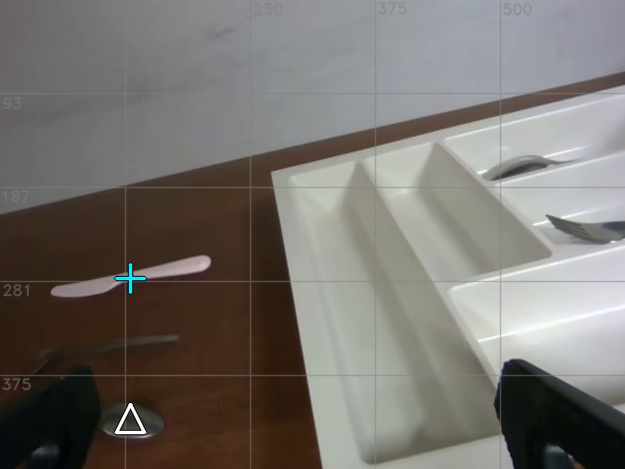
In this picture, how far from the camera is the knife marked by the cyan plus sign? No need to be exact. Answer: That's 42 centimeters.
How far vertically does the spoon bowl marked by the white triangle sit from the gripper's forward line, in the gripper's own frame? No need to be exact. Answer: Roughly 16 centimeters down.
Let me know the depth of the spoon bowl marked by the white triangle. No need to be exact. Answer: The spoon bowl marked by the white triangle sits about 28 centimeters away.
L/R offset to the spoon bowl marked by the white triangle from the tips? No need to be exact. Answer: It comes to 11 centimeters left.
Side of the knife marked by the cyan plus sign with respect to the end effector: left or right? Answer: Left.
